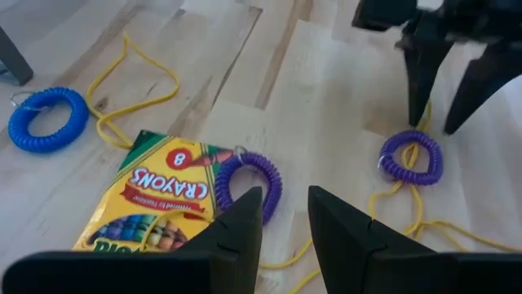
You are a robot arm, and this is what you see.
Teleop here — fingers closer to the yellow-and-green crayon box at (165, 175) or the purple coil at (422, 179)? Tell me briefly.
closer: the yellow-and-green crayon box
